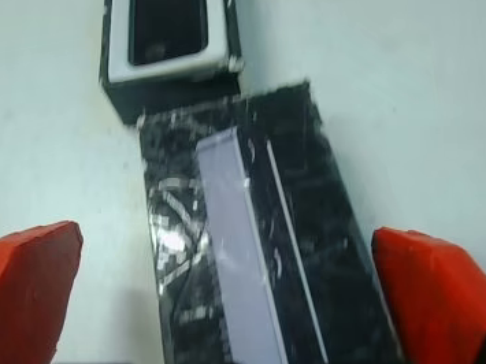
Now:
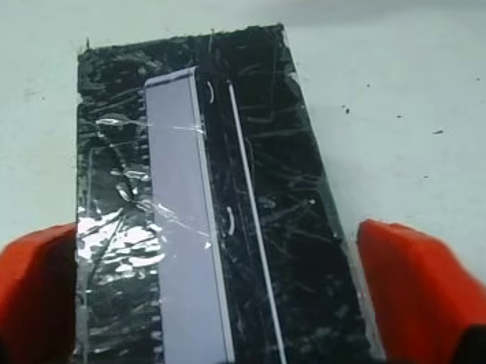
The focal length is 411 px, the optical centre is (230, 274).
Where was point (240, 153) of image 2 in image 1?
moved
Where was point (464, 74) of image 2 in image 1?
out of view
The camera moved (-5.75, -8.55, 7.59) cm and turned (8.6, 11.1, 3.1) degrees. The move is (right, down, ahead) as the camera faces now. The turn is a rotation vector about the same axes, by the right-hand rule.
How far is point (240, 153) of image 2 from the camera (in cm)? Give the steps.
Same point in image 1: it moved, so can't triangulate
Depth by eye ≈ 10.0 cm
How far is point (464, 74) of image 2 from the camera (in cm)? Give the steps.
Same point in image 1: out of view, so can't triangulate
Depth by eye ≈ 15.5 cm
